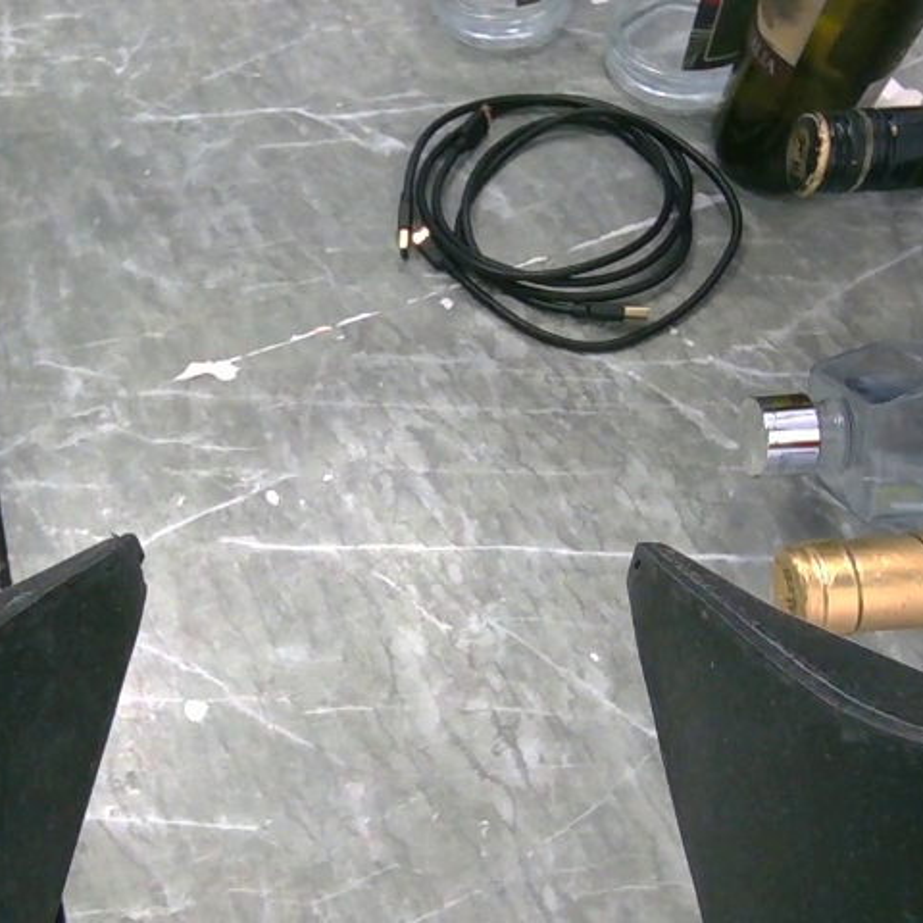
If the image were flipped top to bottom before planning, on which side, left or right, would the wine bottle @ [825, 43] appear?
(A) right
(B) left
(A) right
After spinning the image half a turn, is the cap @ [779, 414] on the right-hand side?
(A) no
(B) yes
(A) no
